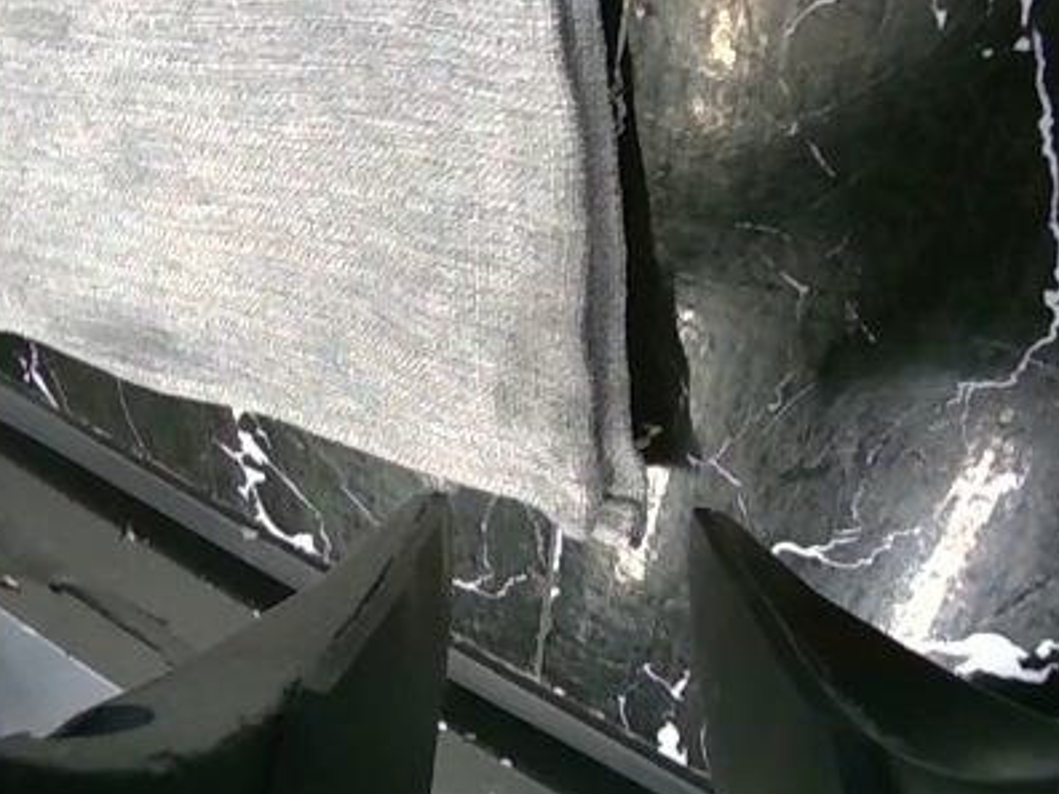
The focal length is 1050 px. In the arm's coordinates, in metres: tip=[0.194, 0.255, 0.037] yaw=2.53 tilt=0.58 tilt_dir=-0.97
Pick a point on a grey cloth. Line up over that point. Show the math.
Grey cloth: at (177, 62)
Going straight down, the gripper lands at: (641, 434)
Offset right in the picture ~ -0.085 m
Offset up in the picture ~ 0.046 m
Picture right, in the arm's axes = (cos(yaw), sin(yaw)) = (cos(2.53), sin(2.53)) = (-0.819, 0.574)
Picture up, in the arm's axes = (-sin(yaw), cos(yaw)) = (-0.574, -0.819)
Move = offset right * picture right + offset up * picture up = -0.085 * (-0.819, 0.574) + 0.046 * (-0.574, -0.819) = (0.043, -0.086) m
New position = tip + move = (0.194, 0.255) + (0.043, -0.086) = (0.237, 0.169) m
Length of the move = sqrt(0.043**2 + (-0.086)**2) = 0.096 m
Lined up before moving (within 0.02 m)? 0.096 >= 0.02, so no
